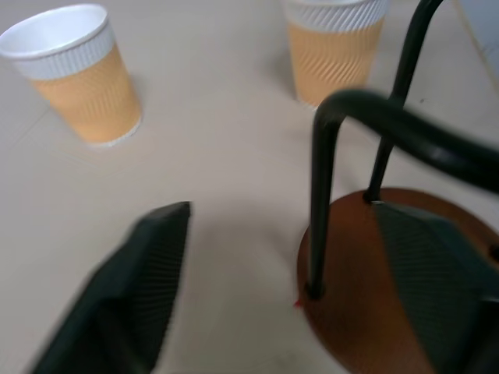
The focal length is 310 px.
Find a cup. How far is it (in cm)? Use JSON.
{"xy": [333, 34], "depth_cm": 19.3}
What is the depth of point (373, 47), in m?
0.212
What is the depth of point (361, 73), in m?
0.224
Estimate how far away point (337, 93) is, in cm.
6.6
